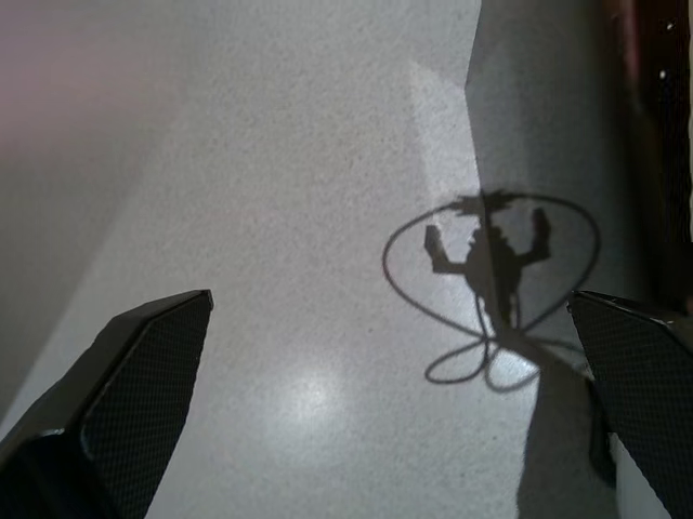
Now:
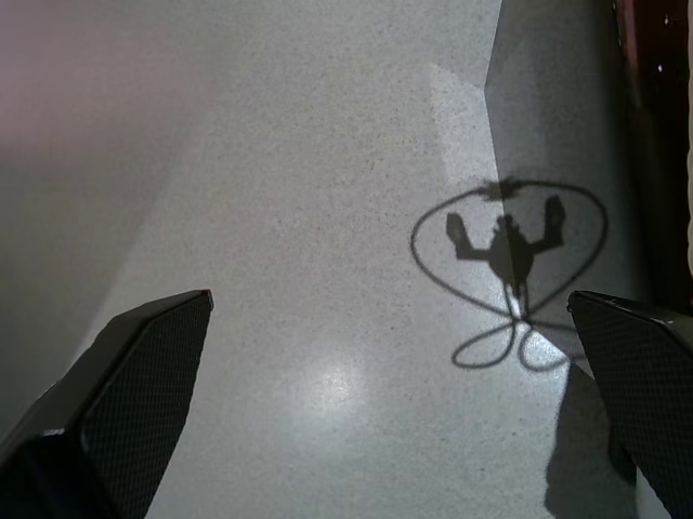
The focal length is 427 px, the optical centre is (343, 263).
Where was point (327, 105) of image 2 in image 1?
[306, 102]
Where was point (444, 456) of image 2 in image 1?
[423, 462]
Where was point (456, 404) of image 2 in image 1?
[435, 408]
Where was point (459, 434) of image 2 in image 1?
[439, 438]
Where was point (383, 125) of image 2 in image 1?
[363, 123]
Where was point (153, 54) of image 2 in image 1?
[126, 48]
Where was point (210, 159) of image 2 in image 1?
[184, 156]
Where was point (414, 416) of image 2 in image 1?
[392, 421]
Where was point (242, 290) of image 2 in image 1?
[215, 292]
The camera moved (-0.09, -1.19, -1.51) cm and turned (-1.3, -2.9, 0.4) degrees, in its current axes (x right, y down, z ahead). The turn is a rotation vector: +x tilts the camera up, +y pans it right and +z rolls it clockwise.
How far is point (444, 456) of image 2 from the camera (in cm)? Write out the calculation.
Match in image 1: (423, 462)
Lens distortion: small
Without the rotation = (423, 462) rotated by (1.3, 2.9, -0.4) degrees = (446, 452)
Shift in y = 452 - 456 = -4 px, too small to triangulate
Estimated depth ≈ 53.5 cm
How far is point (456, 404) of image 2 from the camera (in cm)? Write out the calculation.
Match in image 1: (435, 408)
Lens distortion: small
Without the rotation = (435, 408) rotated by (1.3, 2.9, -0.4) degrees = (458, 398)
Shift in y = 398 - 404 = -6 px, too small to triangulate
Estimated depth ≈ 52.6 cm
